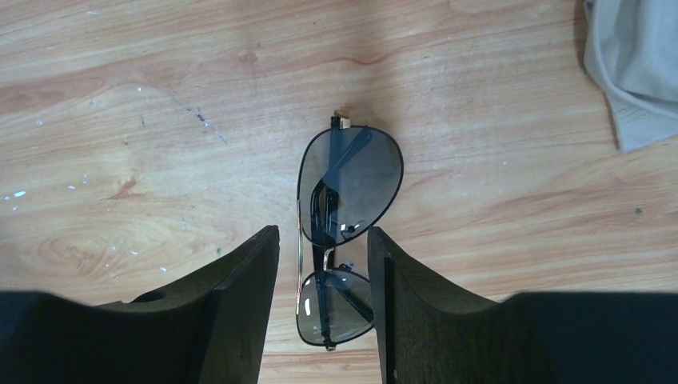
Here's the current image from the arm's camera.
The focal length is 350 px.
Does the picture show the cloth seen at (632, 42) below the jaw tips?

no

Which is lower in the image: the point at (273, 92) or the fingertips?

the fingertips

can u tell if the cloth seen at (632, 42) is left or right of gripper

right

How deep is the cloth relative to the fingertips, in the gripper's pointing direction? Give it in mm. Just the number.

53

